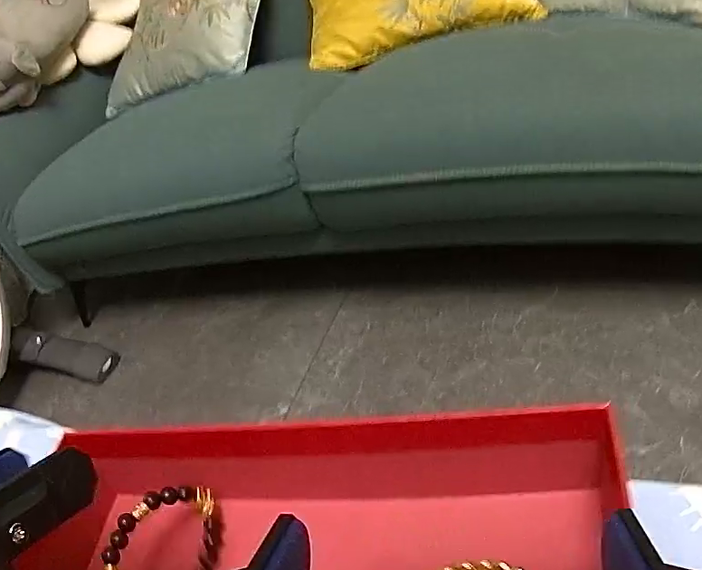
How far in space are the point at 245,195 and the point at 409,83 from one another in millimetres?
271

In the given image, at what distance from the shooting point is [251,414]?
84.8 centimetres

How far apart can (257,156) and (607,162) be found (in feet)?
1.499

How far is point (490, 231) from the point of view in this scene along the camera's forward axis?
0.703m

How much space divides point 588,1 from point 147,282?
1.148 m

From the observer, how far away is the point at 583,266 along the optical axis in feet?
2.959

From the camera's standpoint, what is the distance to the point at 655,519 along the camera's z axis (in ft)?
0.542

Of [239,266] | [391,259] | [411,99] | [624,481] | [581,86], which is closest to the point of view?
[624,481]

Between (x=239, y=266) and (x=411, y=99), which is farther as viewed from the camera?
(x=239, y=266)

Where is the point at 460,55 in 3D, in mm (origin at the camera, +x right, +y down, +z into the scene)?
(145, -340, 759)

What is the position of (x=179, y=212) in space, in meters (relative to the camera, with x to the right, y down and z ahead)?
(-0.263, -0.115, 0.821)

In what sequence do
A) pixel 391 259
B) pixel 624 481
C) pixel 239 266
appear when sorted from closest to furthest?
pixel 624 481
pixel 391 259
pixel 239 266

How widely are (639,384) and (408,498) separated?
1.951ft

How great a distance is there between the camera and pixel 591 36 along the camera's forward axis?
708 mm

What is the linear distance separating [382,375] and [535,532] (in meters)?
0.659

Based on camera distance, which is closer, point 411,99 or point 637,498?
point 637,498

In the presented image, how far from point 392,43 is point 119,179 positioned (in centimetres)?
50.6

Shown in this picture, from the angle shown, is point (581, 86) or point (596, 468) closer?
point (596, 468)

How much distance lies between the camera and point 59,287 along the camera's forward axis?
1.133 metres

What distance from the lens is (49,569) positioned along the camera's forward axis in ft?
0.654

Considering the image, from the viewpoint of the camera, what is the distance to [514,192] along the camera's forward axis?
628 millimetres

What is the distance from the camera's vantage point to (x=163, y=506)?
23.8 centimetres

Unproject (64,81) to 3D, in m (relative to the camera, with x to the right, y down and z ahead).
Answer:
(-0.693, -0.498, 1.142)
